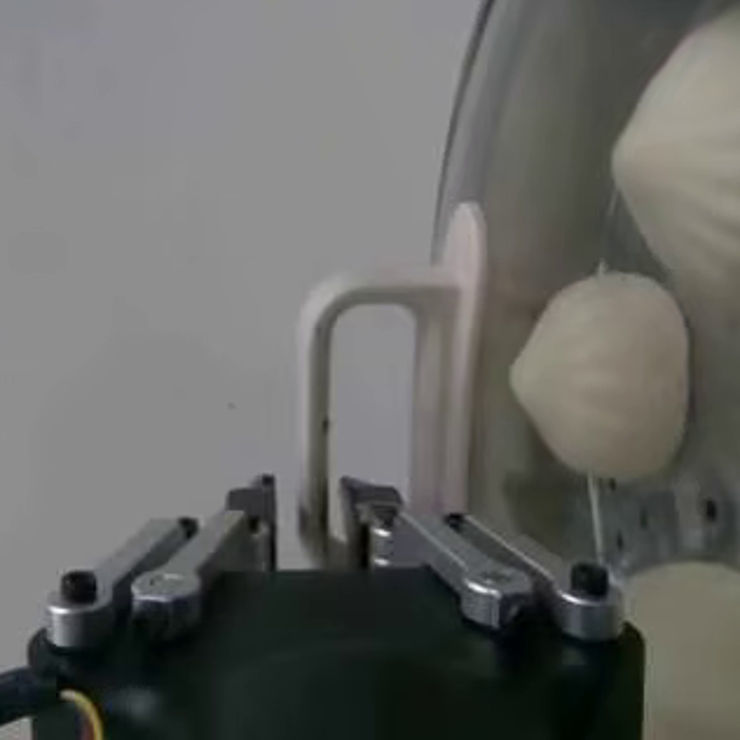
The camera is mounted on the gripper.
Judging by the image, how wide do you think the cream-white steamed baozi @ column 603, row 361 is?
2.3 inches

